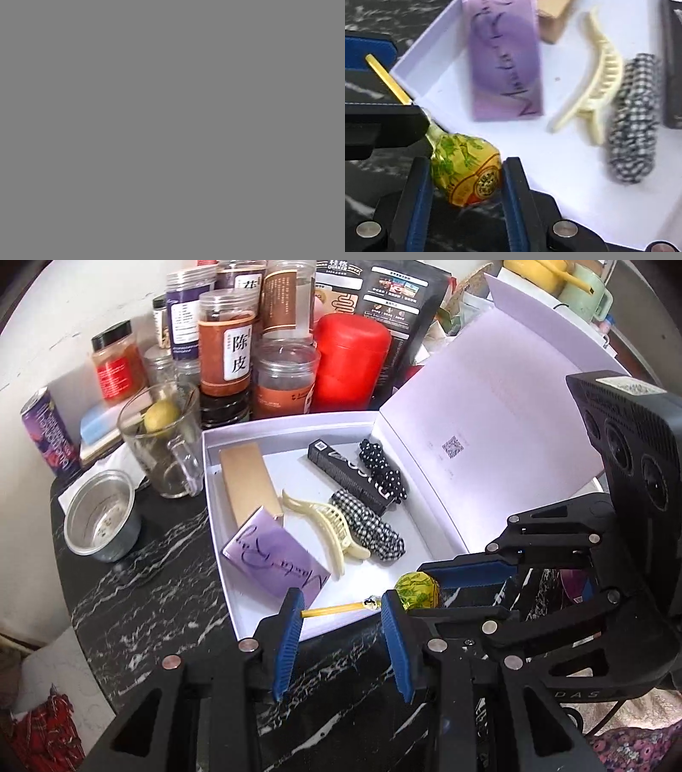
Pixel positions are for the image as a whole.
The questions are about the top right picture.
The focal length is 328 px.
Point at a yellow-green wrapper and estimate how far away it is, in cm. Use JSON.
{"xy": [466, 169], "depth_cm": 10.9}
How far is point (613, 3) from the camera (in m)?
0.264
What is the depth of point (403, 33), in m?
0.303
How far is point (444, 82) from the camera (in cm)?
26.8
